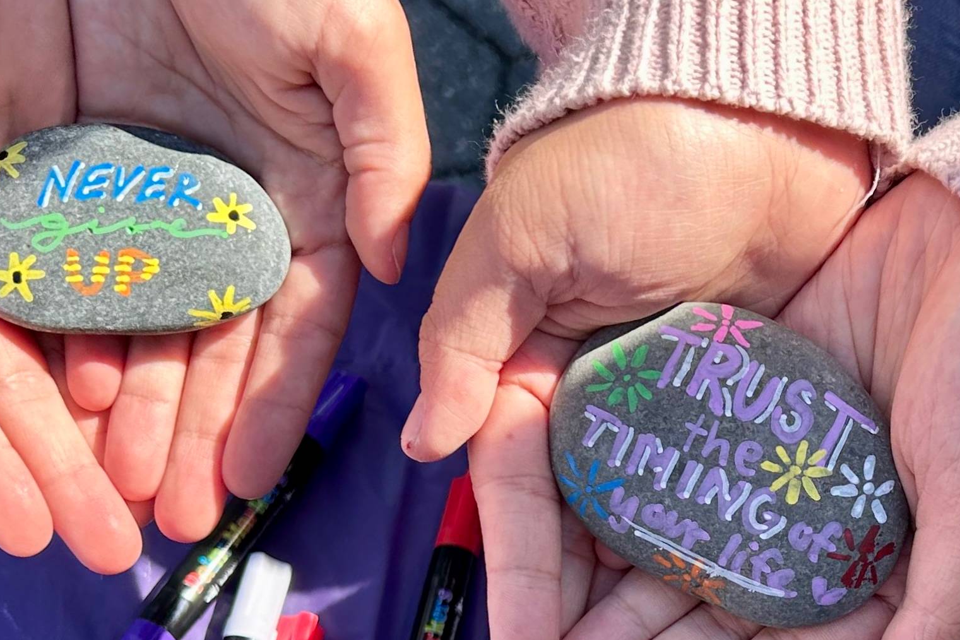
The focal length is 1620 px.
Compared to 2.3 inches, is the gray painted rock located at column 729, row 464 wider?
yes
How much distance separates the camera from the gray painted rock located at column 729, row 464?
approx. 430 millimetres
